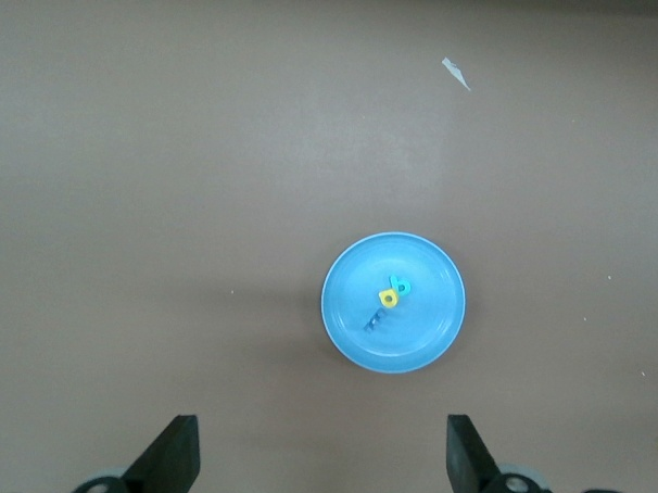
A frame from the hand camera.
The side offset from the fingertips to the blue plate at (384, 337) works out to 2.3 in to the right.
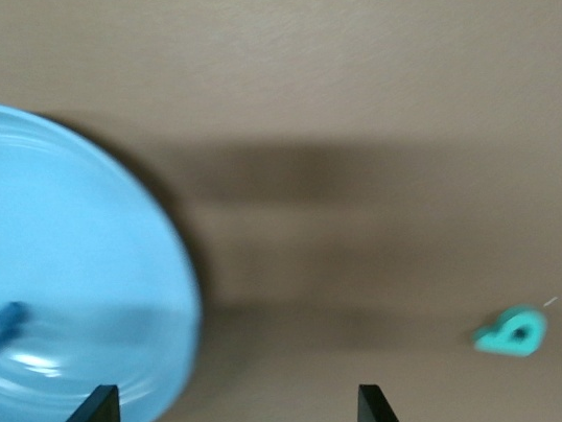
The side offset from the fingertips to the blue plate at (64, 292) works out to 3.9 in to the left.
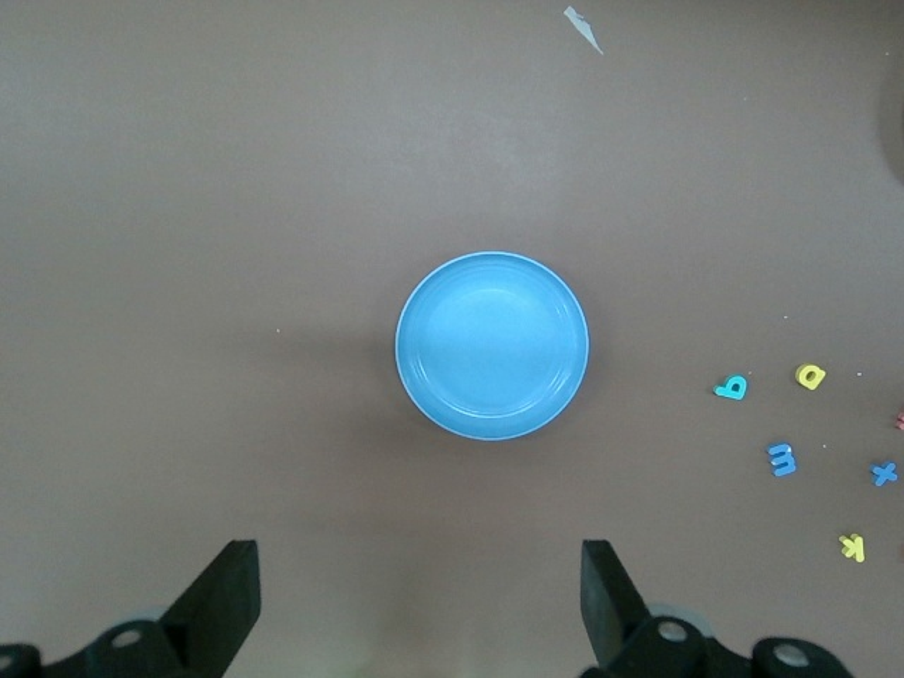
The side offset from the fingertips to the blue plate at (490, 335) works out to 1.8 in to the right.
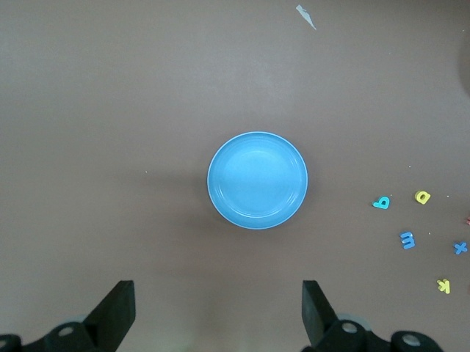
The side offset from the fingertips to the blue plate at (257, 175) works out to 2.0 in to the right.
